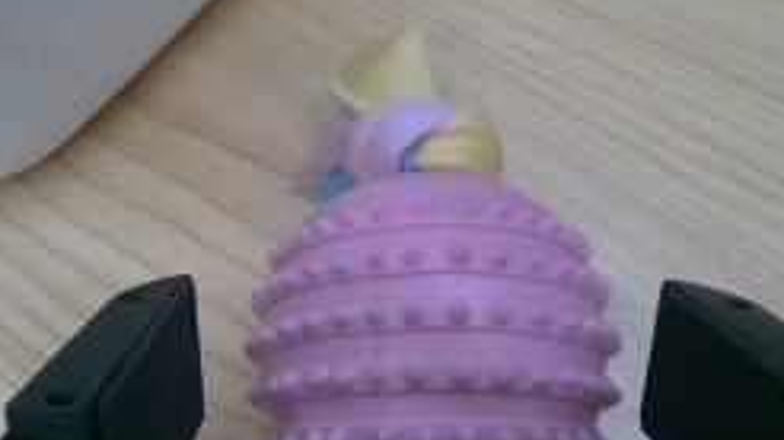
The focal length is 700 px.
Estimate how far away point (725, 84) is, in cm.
16.2
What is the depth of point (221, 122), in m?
0.159
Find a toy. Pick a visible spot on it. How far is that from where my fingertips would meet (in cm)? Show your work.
Where the fingertips would meet: pixel (420, 339), depth: about 11.2 cm
Toy: pixel (435, 342), depth: about 7.7 cm
Ahead = object depth - fingertip depth = 7.7 - 11.2 = -3.5 cm
Right of the fingertips: about -0.1 cm
Down from the fingertips: about -0.2 cm
Distance = sqrt(ahead^2 + right^2 + down^2) = sqrt((-3.5)^2 + (-0.1)^2 + (-0.2)^2) = 3.5 cm
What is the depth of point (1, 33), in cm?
11.6
